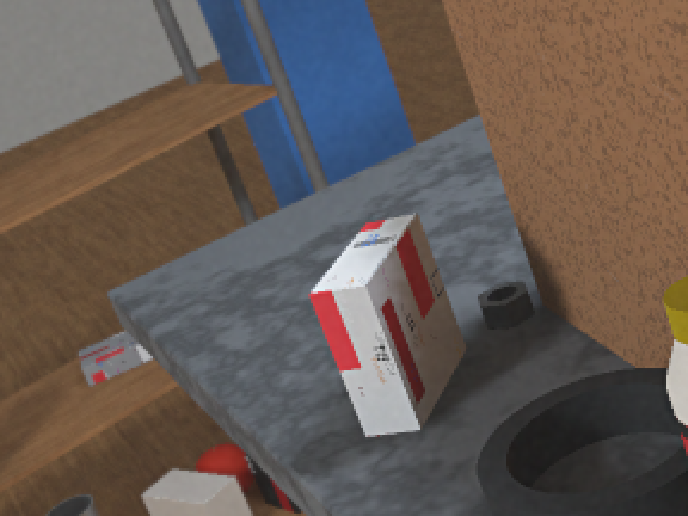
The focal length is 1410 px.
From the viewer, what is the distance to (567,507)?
1.647 feet

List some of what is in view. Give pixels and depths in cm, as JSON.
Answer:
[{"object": "nut", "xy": [505, 304], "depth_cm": 70.8}]

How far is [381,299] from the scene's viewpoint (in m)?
0.632

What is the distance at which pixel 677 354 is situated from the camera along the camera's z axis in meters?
0.453

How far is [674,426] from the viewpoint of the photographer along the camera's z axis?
0.563 meters

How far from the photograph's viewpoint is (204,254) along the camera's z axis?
3.284 feet
